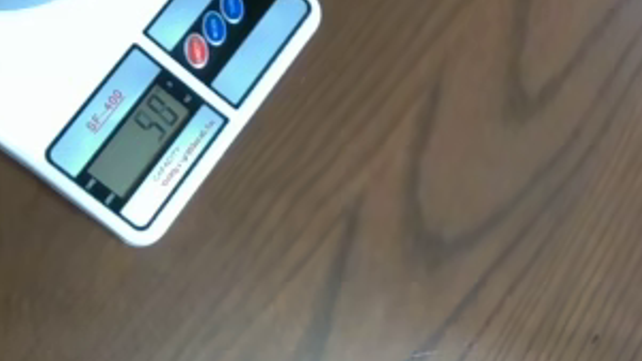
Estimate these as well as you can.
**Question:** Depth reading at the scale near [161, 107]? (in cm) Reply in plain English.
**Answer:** As far as I can tell, the scale near [161, 107] is 31.1 cm from the camera.

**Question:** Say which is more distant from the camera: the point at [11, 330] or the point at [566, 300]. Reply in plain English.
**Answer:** Between the point at [11, 330] and the point at [566, 300], the more distant from the lens is the point at [566, 300].

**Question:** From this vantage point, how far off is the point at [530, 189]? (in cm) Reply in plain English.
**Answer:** The image puts the point at [530, 189] at a depth of 38.1 cm.

